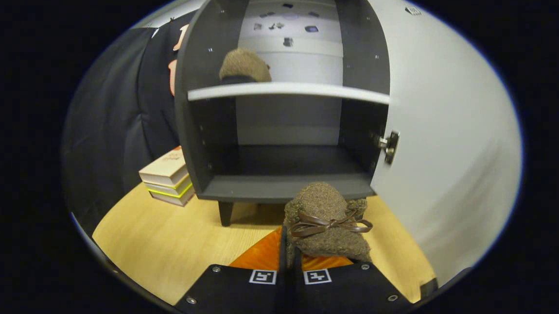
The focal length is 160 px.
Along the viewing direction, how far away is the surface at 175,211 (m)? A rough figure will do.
0.34 metres
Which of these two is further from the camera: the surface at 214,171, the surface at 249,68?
the surface at 214,171
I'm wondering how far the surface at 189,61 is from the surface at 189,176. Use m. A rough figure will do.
0.35 metres
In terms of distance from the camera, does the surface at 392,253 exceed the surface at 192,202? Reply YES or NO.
NO
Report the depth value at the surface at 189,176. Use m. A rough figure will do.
0.40 metres
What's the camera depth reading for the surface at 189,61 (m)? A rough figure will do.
0.17 metres
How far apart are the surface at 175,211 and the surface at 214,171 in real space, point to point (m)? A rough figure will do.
0.21 metres
